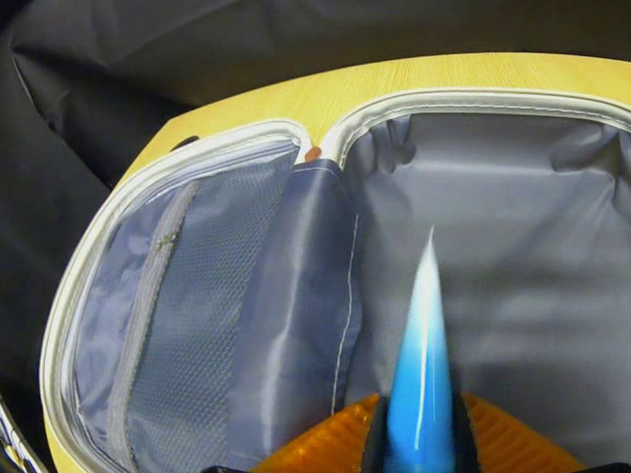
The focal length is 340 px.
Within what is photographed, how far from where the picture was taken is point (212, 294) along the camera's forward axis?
17.5 centimetres

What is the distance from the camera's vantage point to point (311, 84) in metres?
0.405

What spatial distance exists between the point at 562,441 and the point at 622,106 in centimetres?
21.5

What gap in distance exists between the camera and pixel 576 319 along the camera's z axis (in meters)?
0.119

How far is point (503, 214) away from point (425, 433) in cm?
14.7

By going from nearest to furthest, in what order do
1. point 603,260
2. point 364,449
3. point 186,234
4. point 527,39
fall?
point 364,449 → point 603,260 → point 186,234 → point 527,39

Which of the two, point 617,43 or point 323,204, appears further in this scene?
point 617,43

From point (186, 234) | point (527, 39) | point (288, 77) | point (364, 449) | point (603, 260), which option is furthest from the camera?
point (288, 77)

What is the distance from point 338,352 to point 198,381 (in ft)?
0.255

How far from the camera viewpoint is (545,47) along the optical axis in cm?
28.8

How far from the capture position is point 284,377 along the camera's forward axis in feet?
0.353

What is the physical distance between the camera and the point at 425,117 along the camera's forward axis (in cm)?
18.8

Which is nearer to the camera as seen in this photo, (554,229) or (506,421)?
(506,421)

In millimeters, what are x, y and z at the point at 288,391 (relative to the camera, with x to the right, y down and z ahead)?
(-13, 60, 105)

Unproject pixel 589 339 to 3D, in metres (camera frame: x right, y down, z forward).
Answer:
(0.127, 0.057, 0.110)

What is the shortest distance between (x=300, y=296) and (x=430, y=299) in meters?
0.060

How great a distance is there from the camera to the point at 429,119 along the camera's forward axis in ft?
0.618

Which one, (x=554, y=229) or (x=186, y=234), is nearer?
(x=554, y=229)

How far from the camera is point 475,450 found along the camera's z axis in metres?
0.073

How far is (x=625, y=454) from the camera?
0.065m

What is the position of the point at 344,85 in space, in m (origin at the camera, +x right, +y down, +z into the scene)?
(0.022, -0.211, 0.373)

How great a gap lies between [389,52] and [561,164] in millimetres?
310

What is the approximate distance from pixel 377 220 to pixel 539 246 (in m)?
0.097
